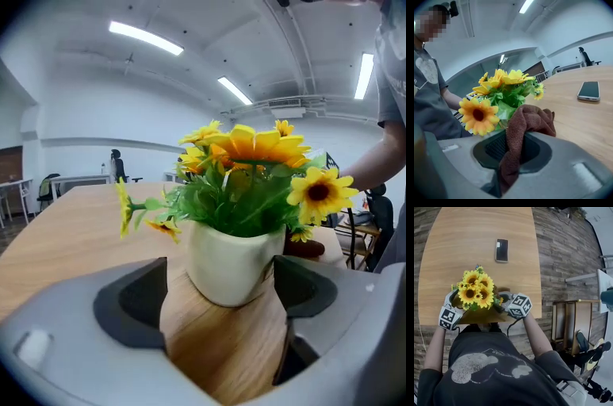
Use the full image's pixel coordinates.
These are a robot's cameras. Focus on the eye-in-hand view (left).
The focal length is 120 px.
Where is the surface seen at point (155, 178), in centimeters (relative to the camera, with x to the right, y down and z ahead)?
(-129.3, -65.8, 312.0)

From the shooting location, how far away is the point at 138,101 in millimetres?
2161

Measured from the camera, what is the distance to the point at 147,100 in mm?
2276

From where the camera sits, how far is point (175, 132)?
3.01 m

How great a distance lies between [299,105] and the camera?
1831mm

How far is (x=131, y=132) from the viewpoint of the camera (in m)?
2.37

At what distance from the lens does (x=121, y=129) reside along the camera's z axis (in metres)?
2.21

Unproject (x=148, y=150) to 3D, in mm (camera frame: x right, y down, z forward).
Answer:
(-1396, -1307, 2798)

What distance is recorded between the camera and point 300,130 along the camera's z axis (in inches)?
99.83

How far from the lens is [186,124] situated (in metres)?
3.10

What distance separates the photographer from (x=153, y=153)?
2898 millimetres

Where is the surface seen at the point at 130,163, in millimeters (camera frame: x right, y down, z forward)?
(-1759, -936, 2632)
